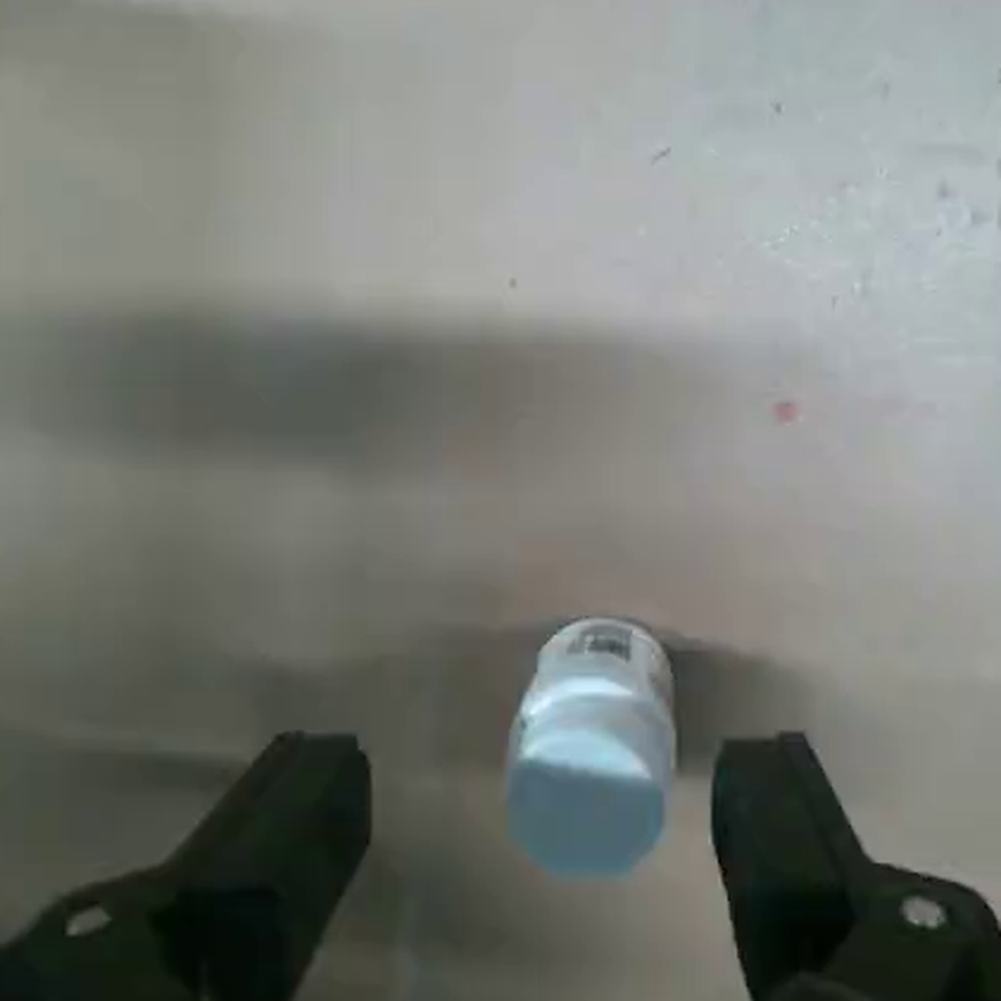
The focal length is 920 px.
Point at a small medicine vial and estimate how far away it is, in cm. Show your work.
Location: (590, 738)
Opposite edges: (513, 737), (673, 757)
Size in pixels = √((673 - 513)² + (757 - 737)²) = 161 px
Real size ≈ 2.9 cm
Distance from the camera = focal length · real size / size in pixels = 920 · 2.9 / 161 = 16.6 cm
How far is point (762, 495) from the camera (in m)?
0.207
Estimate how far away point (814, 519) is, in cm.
20.7
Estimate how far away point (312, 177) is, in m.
0.200
